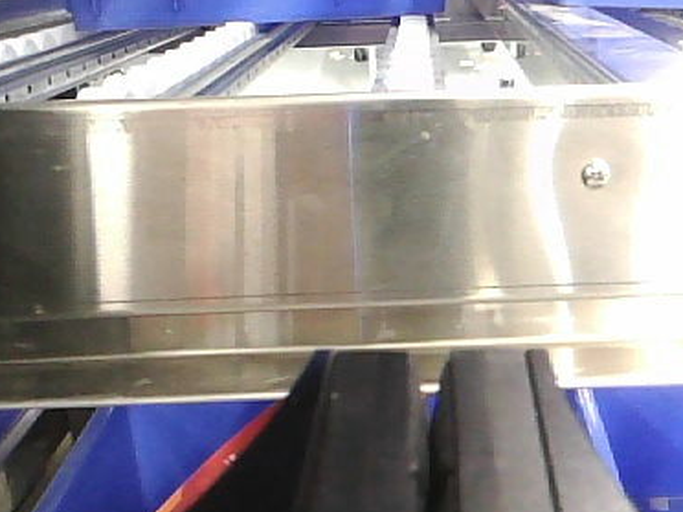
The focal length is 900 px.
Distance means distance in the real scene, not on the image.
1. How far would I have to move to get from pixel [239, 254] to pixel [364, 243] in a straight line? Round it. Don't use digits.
four centimetres
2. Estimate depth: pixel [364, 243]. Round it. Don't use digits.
twenty-seven centimetres
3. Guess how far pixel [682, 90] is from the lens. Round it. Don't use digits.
twenty-five centimetres
